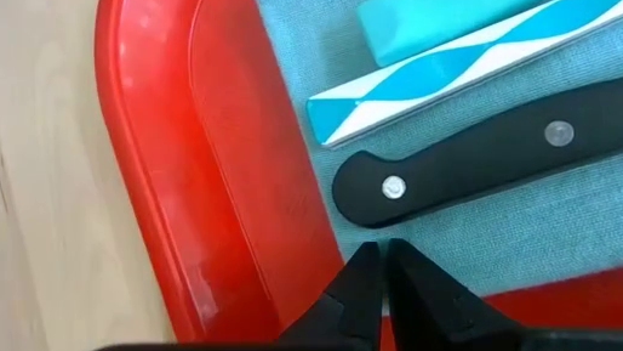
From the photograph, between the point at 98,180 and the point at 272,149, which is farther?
the point at 98,180

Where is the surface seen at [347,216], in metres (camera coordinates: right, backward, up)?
(0.009, -0.099, -0.011)

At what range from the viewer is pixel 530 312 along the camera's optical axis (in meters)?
0.10

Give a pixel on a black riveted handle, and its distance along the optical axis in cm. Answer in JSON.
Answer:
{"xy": [519, 140], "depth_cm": 9.6}

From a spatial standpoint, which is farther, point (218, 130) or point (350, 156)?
point (218, 130)

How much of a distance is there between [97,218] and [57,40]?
0.236 ft

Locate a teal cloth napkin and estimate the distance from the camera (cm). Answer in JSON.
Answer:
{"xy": [533, 227], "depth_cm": 10.0}

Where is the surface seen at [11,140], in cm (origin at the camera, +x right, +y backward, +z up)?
(-11.9, -16.5, 1.4)

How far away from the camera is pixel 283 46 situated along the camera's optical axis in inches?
4.37

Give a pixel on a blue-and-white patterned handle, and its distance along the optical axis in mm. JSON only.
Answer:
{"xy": [496, 54], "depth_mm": 97}

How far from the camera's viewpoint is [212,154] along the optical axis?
12.7 centimetres

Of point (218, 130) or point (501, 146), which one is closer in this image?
point (501, 146)

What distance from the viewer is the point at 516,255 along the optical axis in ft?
0.33

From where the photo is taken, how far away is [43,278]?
15.7 centimetres

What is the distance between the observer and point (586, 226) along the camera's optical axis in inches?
3.79

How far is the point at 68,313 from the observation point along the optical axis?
0.15m

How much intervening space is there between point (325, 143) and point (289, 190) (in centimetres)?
2.5

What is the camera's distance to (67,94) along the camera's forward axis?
158 millimetres

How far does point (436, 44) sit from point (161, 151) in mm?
83

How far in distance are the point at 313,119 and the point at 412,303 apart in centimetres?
5.1
